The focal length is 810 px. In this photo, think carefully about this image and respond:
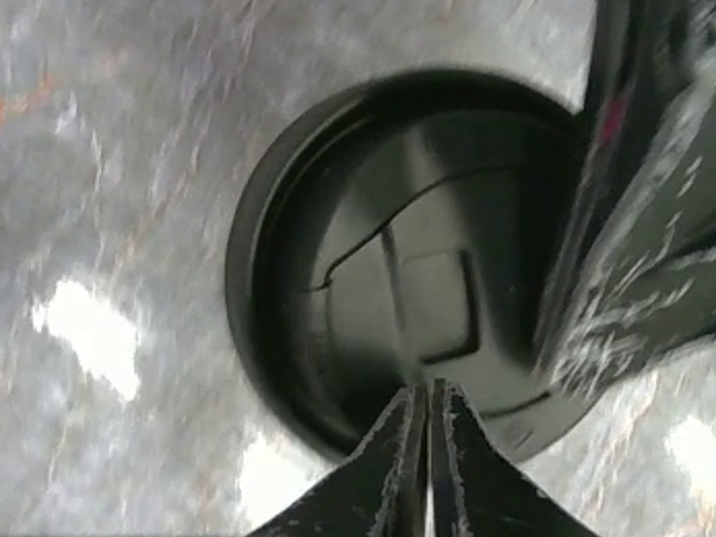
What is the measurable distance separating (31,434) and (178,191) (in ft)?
0.278

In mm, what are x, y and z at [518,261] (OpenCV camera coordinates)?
(31, -1, 155)

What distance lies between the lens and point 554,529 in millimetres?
80

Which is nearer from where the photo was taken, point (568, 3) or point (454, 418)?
point (454, 418)

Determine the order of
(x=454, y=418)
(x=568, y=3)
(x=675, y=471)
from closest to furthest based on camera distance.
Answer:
(x=454, y=418) → (x=568, y=3) → (x=675, y=471)

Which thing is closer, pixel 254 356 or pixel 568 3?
pixel 254 356

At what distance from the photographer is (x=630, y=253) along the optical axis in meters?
0.123

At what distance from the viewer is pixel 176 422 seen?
255mm

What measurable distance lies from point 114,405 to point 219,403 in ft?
0.102

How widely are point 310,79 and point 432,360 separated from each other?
121mm

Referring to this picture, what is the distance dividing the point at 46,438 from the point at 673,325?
0.624 feet

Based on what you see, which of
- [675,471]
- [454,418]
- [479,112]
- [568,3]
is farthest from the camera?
[675,471]

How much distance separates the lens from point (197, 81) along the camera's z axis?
241 millimetres

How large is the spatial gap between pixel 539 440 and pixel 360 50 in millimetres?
138

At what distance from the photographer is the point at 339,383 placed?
14.9 cm

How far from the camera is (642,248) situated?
122 mm

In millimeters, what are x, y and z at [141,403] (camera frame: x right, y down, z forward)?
(-66, 41, 252)

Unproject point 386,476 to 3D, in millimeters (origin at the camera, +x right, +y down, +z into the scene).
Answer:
(4, 25, 98)

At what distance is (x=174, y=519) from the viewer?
0.260 metres

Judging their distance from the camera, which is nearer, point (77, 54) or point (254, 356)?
point (254, 356)

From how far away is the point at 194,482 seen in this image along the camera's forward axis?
25.9cm

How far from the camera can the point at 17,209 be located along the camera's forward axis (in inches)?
9.35

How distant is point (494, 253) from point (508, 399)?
30 millimetres
